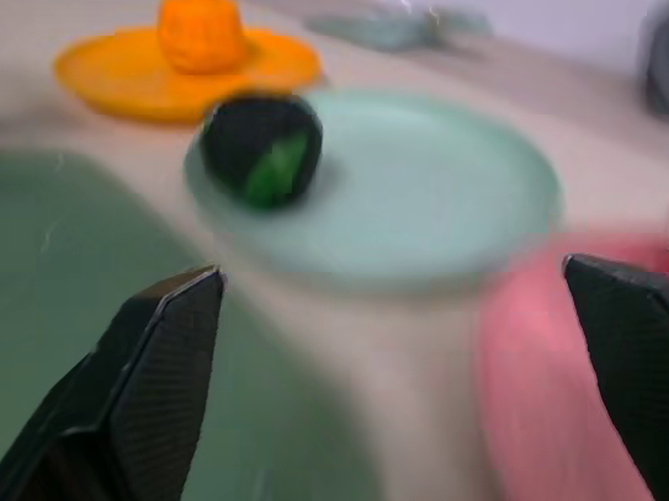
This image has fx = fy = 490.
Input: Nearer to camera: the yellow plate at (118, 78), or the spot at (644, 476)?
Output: The spot at (644, 476).
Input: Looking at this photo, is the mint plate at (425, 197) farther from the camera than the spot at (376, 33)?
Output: No.
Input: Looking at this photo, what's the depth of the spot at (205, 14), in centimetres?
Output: ~37.9 cm.
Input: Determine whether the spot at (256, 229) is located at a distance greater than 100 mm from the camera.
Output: Yes.
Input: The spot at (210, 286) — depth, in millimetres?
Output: ~92 mm.
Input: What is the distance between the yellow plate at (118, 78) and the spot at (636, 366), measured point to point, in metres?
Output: ~0.412 m.
